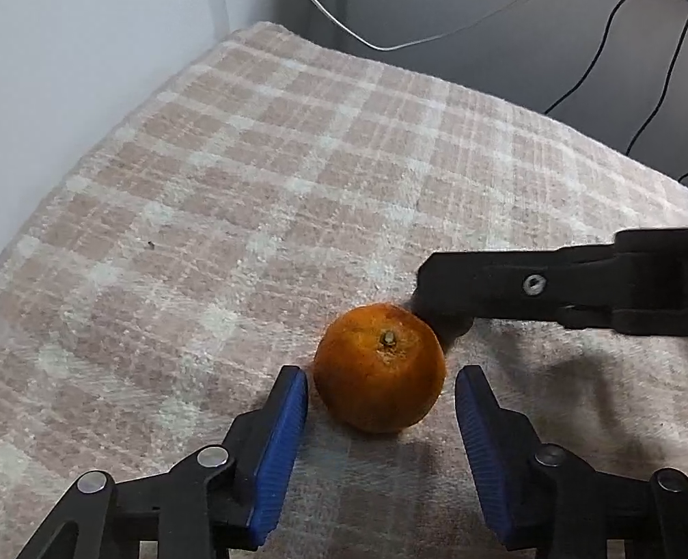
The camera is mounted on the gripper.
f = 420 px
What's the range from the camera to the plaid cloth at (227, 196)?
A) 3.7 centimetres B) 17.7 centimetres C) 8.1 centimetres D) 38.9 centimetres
B)
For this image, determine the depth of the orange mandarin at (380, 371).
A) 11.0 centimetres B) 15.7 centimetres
A)
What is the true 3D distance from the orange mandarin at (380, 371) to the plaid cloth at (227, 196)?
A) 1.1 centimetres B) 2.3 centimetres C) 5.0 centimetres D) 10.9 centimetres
D)
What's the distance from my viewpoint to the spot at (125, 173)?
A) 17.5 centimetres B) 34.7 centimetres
A)
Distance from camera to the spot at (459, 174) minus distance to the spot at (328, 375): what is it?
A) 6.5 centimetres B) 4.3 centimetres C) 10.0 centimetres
C)
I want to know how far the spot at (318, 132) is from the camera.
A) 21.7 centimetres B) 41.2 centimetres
A)
